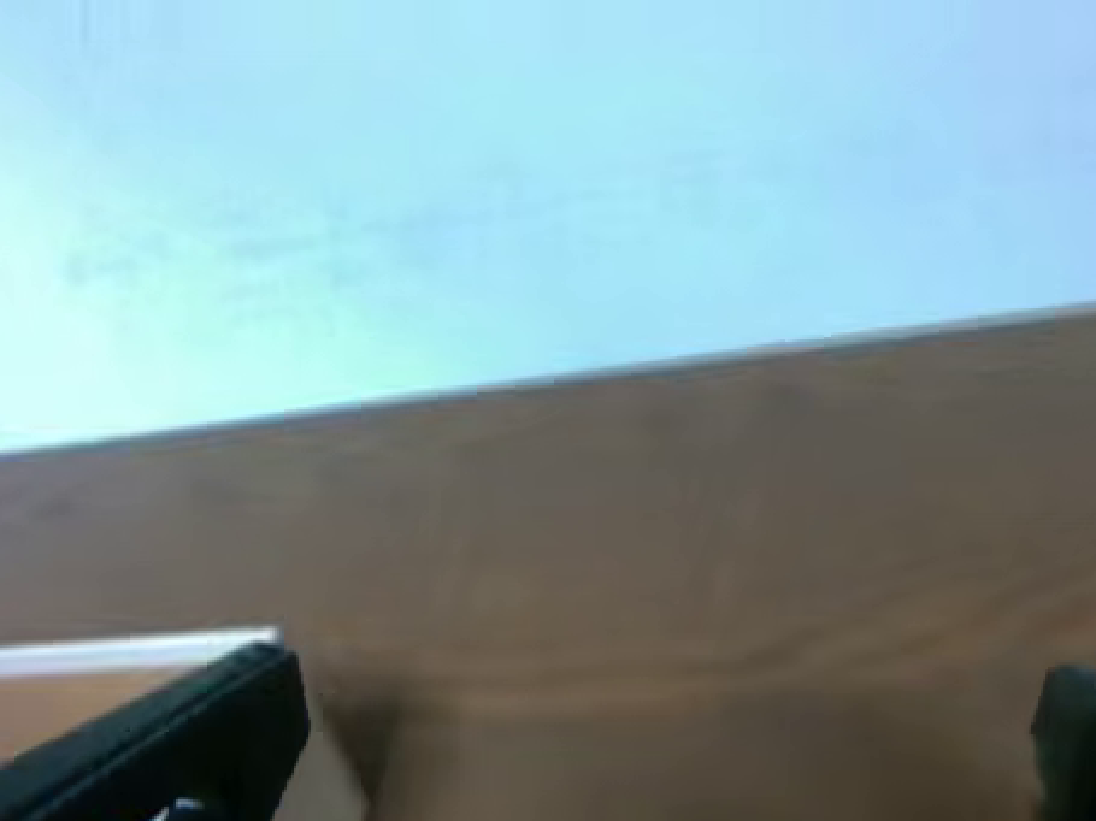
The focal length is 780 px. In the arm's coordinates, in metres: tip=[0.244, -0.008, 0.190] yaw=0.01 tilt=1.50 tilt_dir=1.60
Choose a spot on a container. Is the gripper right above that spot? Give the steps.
Container: at (95, 656)
Spot straight below the gripper: below the picture
Error right in the picture ≈ -0.220 m
Error up in the picture ≈ 0.130 m
Picture right, in the arm's axes = (cos(yaw), sin(yaw)) = (cos(0.01), sin(0.01)) = (1.000, 0.010)
Picture up, in the arm's axes = (-sin(yaw), cos(yaw)) = (-0.010, 1.000)
Move = error right × picture right + error up × picture up = -0.220 × (1.000, 0.010) + 0.130 × (-0.010, 1.000) = (-0.221, 0.128) m
Target = tip + move = (0.244, -0.008) + (-0.221, 0.128) = (0.023, 0.120) m
Length of the move = √((-0.221)² + 0.128²) = 0.255 m
Lined up (within 0.02 m)? 0.255 ≥ 0.02, so no
